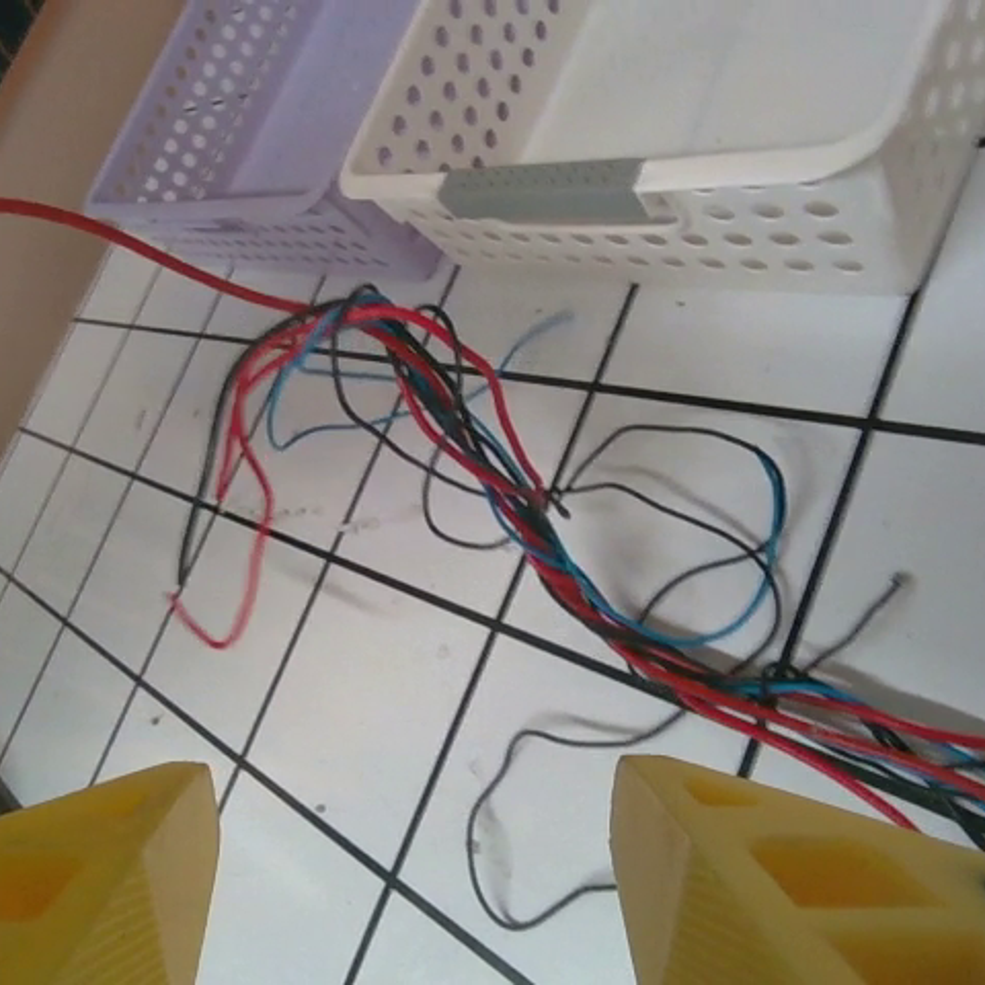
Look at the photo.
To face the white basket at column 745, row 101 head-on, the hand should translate 5.3 inches to the right and 2.8 inches up.
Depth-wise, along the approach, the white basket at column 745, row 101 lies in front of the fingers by 11.2 inches.
